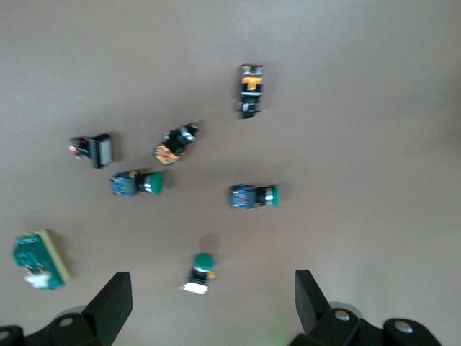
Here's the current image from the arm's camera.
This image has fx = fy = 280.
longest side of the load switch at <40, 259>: 123 mm
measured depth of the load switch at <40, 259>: 508 mm
